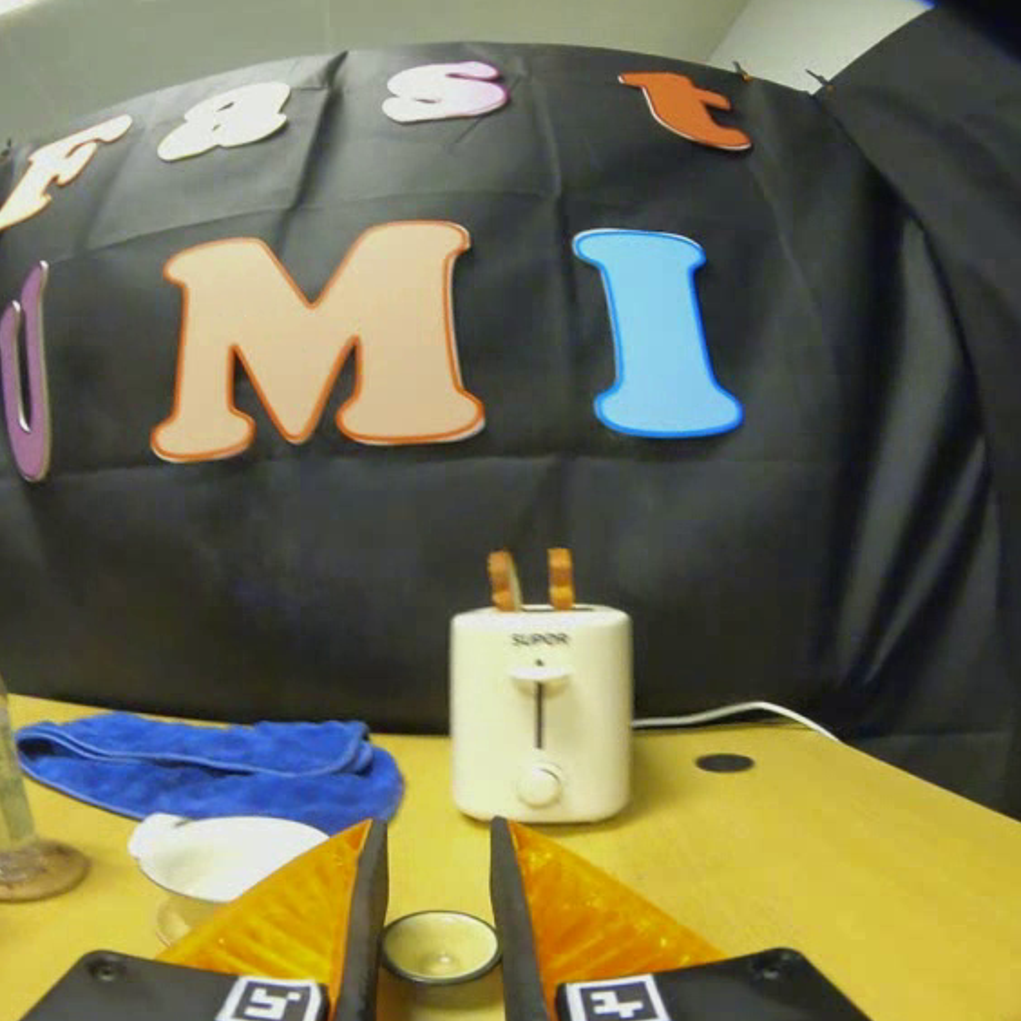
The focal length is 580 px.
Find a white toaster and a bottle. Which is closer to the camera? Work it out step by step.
White toaster: at (538, 710), depth: about 37.8 cm
Bottle: at (15, 864), depth: about 22.2 cm
Comparison: 22.2 < 37.8
Closer: bottle
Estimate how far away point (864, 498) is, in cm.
54.0
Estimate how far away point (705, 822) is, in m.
0.359
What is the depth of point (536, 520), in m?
0.609
